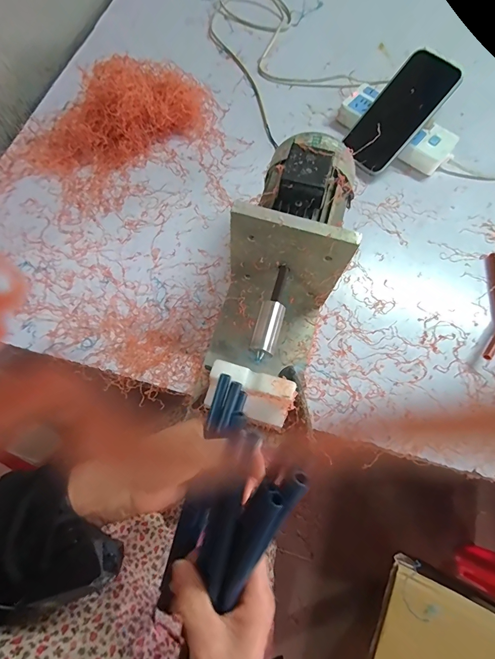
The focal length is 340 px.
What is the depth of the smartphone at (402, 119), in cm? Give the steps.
Edge pixels: (440, 56), (361, 169)
Actual span across the view ≈ 18.8 cm
Span in the image = √((440 - 361)² + (169 - 56)²) = 138 px
Distance = focal length · actual span / span in the image = 340 · 18.8 / 138 = 46.3 cm
